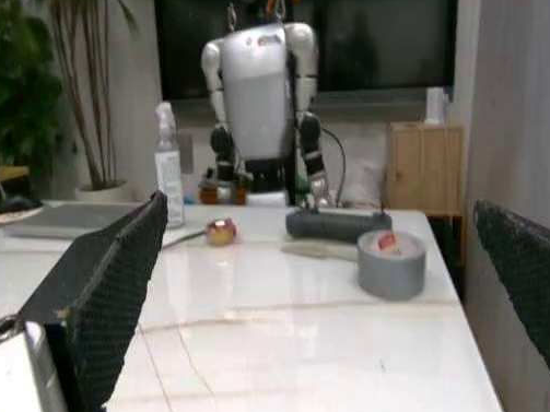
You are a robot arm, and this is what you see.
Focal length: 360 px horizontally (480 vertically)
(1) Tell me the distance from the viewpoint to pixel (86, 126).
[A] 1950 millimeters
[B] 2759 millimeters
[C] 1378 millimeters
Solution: [B] 2759 millimeters
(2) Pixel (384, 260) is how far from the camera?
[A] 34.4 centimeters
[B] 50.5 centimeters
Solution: [B] 50.5 centimeters
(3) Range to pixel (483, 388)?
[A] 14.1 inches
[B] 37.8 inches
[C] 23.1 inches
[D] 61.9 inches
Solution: [A] 14.1 inches
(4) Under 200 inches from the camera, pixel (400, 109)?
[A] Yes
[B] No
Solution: [A] Yes
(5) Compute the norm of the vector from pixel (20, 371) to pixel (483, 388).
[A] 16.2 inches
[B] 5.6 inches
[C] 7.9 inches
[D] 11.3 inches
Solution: [A] 16.2 inches
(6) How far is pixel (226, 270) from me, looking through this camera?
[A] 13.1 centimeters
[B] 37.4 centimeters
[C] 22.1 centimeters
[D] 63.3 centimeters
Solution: [D] 63.3 centimeters
